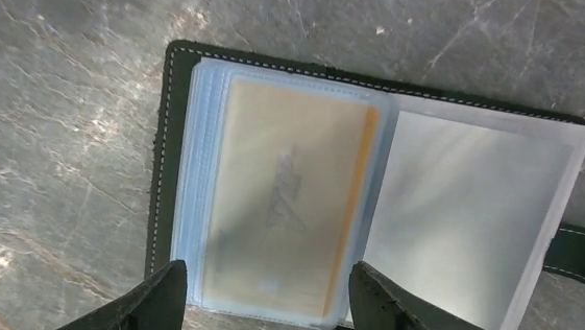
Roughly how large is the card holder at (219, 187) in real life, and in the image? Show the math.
Real size ≈ 15.1 cm
Opposite edges: (153, 167), (548, 240)
Size in the image = √((548 - 153)² + (240 - 167)²) = 402 px
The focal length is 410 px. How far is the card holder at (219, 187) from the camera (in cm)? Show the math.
Depth = focal length · real size / size in the image = 410 · 15.1 / 402 = 15.4 cm
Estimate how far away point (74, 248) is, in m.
0.173
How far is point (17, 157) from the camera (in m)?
0.162
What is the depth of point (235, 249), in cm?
16.2
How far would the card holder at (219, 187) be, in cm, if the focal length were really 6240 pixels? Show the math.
Depth = focal length · real size / size in the image = 6240 · 15.1 / 402 = 234.4 cm
